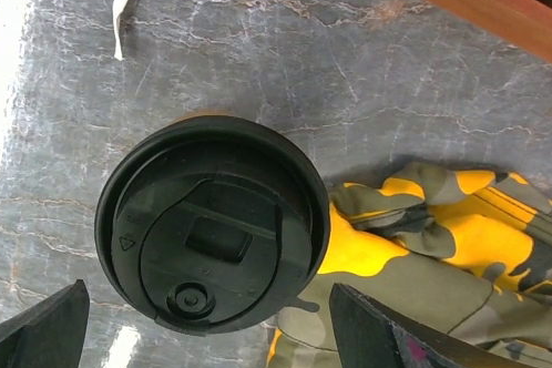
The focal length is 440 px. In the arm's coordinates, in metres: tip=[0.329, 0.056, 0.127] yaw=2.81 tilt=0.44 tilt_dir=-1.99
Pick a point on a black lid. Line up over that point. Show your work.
Black lid: at (212, 217)
Spot straight below the gripper: (207, 278)
Offset right in the picture ≈ 0.002 m
Offset up in the picture ≈ 0.025 m
Picture right, in the arm's axes = (cos(yaw), sin(yaw)) = (cos(2.81), sin(2.81)) = (-0.946, 0.326)
Picture up, in the arm's axes = (-sin(yaw), cos(yaw)) = (-0.326, -0.946)
Move = offset right × picture right + offset up × picture up = 0.002 × (-0.946, 0.326) + 0.025 × (-0.326, -0.946) = (-0.010, -0.023) m
Target = tip + move = (0.329, 0.056) + (-0.010, -0.023) = (0.319, 0.033) m
Distance to move = √((-0.010)² + (-0.023)²) = 0.025 m
Lined up before the move (within 0.02 m)? 0.025 ≥ 0.02, so no
